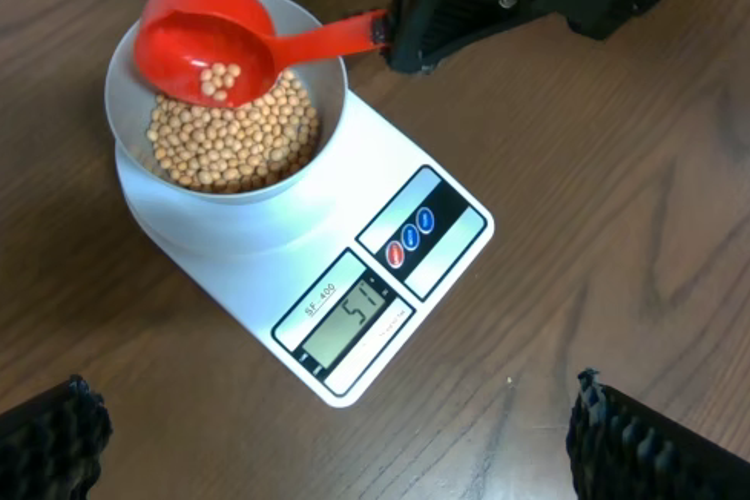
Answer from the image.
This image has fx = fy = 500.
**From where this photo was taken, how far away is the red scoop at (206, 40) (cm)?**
Approximately 24.6 centimetres.

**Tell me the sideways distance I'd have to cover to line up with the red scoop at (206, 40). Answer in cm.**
Left: 6.6 centimetres.

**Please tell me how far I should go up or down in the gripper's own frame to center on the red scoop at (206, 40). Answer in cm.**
Up: 5.1 centimetres.

